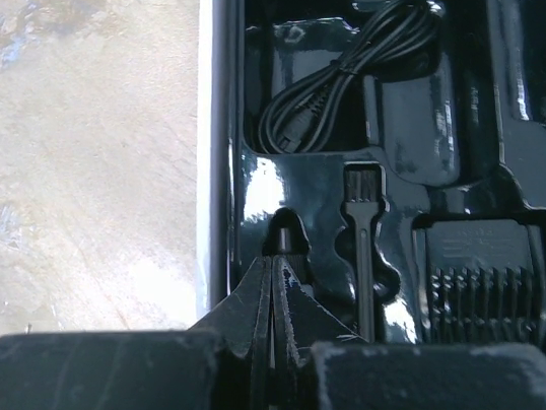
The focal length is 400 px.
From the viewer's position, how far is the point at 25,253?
0.747ft

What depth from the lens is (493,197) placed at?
0.508 feet

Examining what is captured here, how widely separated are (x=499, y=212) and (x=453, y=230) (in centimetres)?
2.0

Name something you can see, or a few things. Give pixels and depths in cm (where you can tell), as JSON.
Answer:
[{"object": "small black brush", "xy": [359, 232], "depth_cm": 15.3}, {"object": "black comb attachment", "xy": [481, 283], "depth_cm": 14.9}, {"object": "coiled black cord", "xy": [349, 70]}]

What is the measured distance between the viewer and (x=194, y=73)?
0.232 m

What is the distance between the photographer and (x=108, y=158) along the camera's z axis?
0.231 meters

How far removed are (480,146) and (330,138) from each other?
0.210 ft

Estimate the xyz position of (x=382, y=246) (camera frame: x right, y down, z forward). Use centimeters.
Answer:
(4.1, 1.6, 15.1)

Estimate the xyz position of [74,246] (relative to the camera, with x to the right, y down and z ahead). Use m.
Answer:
(-0.112, 0.023, 0.224)

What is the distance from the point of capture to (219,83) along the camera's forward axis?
0.165m

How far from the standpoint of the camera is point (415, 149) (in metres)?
0.190

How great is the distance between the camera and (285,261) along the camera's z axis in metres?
0.138

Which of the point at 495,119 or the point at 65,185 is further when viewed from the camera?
the point at 65,185

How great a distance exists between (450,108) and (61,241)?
0.218 meters

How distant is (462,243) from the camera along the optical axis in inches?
6.00

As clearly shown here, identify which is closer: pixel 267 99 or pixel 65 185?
pixel 267 99

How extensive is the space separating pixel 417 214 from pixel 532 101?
67 mm

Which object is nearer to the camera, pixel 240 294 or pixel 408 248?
pixel 240 294
